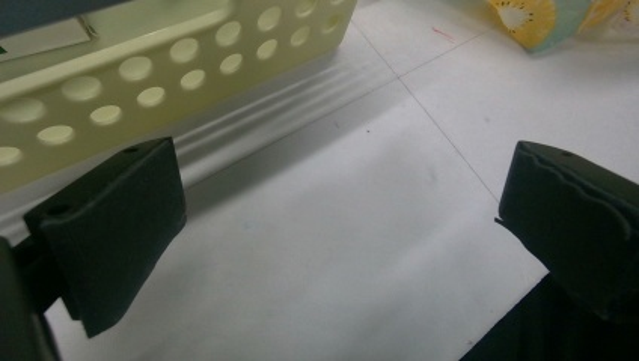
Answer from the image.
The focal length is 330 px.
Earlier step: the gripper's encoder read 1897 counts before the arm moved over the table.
How far do you reckon the basket wall at <151, 68> is from the bag at <543, 18>, in centimetres? Answer in JSON.
Answer: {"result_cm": 17.9}
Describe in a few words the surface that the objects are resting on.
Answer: A white surface with thin dark lines
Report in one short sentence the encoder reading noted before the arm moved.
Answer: The gripper's encoder read 1897 counts.
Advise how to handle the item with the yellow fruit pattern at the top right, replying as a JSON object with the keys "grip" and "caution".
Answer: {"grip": "gentle pinch on a fold or edge", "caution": "avoid squeezing hard, as it looks soft and may crumple"}
What is the distance between the spot at <505, 78> and the spot at <165, 232>, measured point to point, in centimetres? Answer in JSON.
Answer: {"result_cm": 17.4}
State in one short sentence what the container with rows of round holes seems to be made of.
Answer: It seems to be made of plastic.
